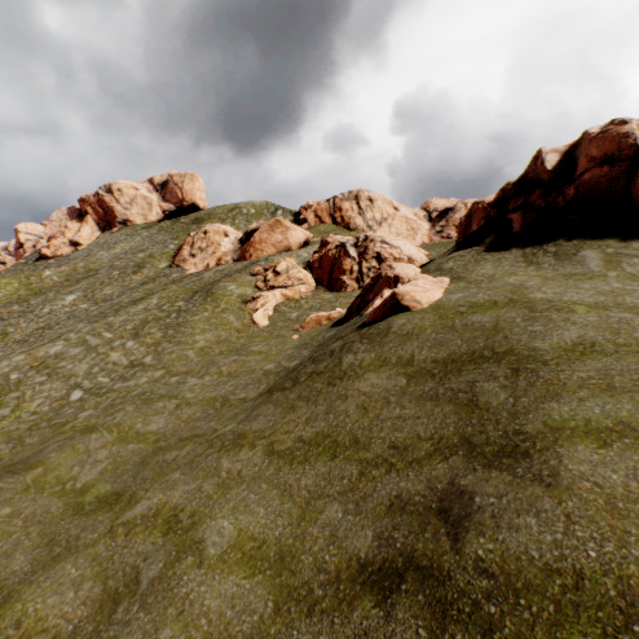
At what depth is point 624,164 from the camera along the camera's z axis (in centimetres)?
1748

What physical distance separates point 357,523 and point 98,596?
231 inches

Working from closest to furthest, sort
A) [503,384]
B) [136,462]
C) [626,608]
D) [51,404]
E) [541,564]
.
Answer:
[626,608]
[541,564]
[503,384]
[136,462]
[51,404]

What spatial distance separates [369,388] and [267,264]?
109 feet

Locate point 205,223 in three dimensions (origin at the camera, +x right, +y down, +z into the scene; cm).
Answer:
(-2205, -1874, 7899)

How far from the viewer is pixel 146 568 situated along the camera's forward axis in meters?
9.70

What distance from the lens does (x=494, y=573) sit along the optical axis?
624 cm

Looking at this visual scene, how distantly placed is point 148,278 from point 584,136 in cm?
5079

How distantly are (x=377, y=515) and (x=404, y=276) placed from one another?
16.0 metres

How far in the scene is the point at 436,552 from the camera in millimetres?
7023

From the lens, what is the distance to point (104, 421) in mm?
20522

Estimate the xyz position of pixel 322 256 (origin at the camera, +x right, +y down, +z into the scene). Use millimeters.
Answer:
(341, -6668, 43032)

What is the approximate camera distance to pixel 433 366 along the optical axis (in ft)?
41.7

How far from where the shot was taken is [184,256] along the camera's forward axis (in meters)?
59.1

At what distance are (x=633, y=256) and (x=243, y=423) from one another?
15957 millimetres

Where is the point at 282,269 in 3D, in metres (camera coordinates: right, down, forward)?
(-3.47, -4.79, 38.85)

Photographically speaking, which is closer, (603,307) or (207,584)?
(207,584)

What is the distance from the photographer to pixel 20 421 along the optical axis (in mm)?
24264

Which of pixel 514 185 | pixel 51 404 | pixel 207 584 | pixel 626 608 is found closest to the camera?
pixel 626 608

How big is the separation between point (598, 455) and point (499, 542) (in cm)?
240

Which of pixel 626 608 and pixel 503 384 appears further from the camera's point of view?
pixel 503 384

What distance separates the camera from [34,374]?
1173 inches

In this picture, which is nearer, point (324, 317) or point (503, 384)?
point (503, 384)
